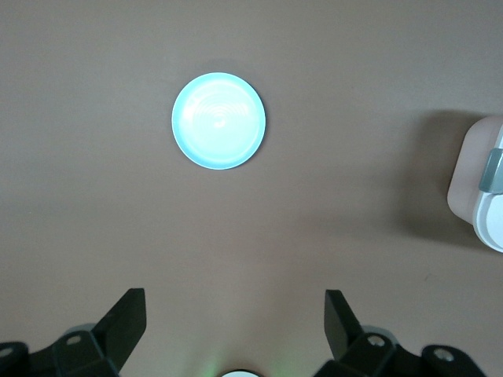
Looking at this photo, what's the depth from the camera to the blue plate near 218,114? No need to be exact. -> Its depth is about 24 in.
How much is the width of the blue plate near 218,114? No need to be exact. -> Roughly 7 in.
